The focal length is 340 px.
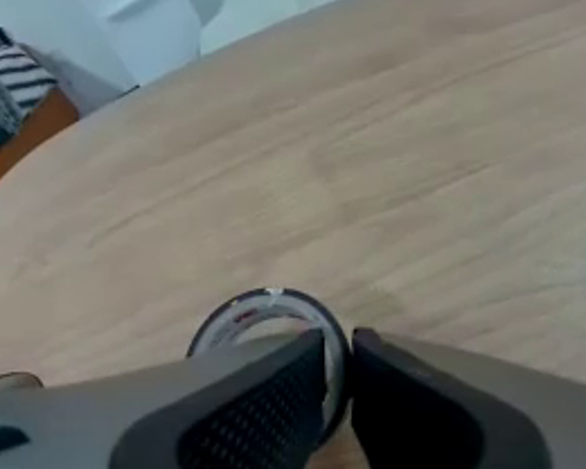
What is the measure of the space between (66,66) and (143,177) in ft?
4.372

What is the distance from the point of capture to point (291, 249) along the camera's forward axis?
0.166m

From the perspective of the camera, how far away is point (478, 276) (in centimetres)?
12.4

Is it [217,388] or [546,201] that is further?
[546,201]

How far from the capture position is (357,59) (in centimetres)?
22.7

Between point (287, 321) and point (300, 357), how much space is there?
0.096ft

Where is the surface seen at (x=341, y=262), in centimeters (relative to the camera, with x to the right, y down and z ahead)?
(2.1, 1.3, 15.3)

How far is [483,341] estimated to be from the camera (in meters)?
0.113

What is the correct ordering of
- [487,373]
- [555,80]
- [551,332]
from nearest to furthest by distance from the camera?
[487,373]
[551,332]
[555,80]

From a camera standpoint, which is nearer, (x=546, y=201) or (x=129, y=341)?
(x=546, y=201)

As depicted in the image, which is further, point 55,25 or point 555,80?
point 55,25

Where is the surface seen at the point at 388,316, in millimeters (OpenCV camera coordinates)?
(37, 33, 132)

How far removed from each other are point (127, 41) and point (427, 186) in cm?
112.5

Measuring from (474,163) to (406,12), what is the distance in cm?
18.2

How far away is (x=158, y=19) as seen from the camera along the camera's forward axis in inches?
35.78

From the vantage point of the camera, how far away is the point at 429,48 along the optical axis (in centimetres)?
20.5

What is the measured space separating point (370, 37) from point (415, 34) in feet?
0.125

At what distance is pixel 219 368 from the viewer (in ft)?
0.289

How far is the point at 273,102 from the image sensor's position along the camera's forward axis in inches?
9.30

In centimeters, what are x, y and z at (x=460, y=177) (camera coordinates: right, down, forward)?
(8.0, -2.6, 14.8)

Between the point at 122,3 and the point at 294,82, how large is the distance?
38.43 inches

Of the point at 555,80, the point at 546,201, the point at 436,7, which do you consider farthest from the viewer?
the point at 436,7

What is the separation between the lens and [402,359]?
88 mm
